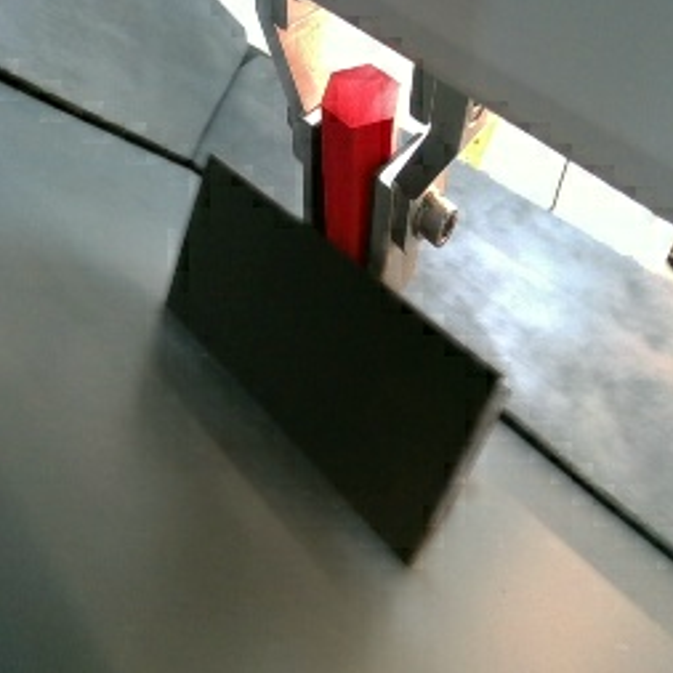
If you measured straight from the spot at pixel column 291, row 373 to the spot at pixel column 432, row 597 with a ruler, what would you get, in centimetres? 6.5 cm
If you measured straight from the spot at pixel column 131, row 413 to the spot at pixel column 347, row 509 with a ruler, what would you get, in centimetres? 6.3 cm
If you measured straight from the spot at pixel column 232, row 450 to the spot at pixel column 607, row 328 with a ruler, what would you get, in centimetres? 35.7 cm
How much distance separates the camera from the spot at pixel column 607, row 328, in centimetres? 35.7 cm
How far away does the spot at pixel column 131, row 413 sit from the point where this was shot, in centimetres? 10.5 cm
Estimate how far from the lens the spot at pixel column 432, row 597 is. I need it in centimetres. 11.3 cm
